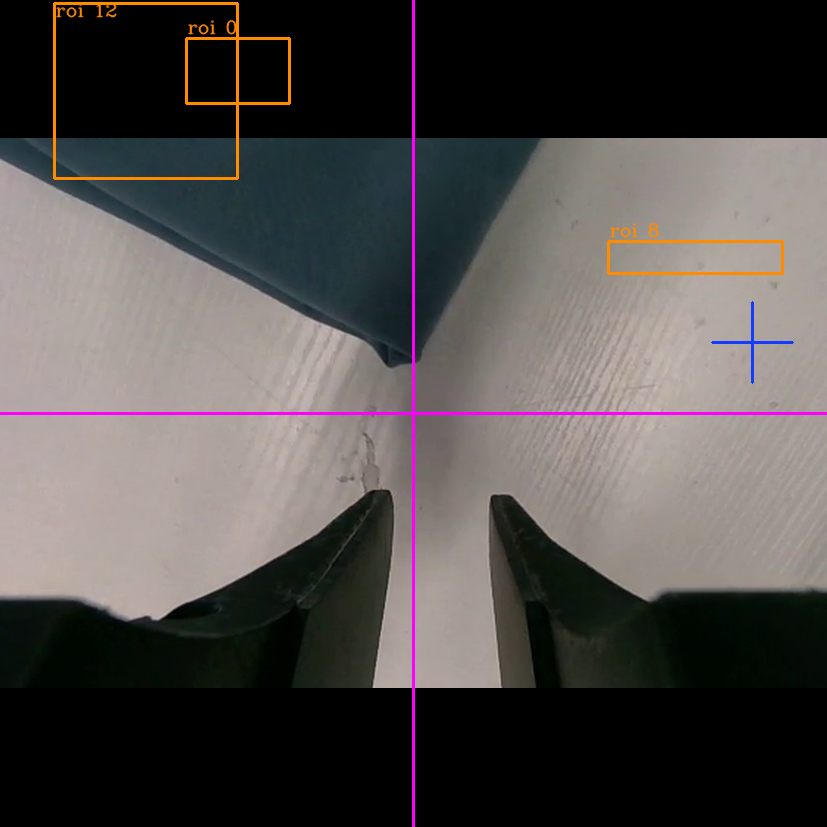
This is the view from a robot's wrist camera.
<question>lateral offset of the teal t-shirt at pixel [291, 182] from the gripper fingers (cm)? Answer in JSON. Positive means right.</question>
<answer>{"right_cm": -4.2}</answer>
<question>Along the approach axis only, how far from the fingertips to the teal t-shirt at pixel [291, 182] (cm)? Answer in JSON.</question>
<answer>{"result_cm": 7.4}</answer>
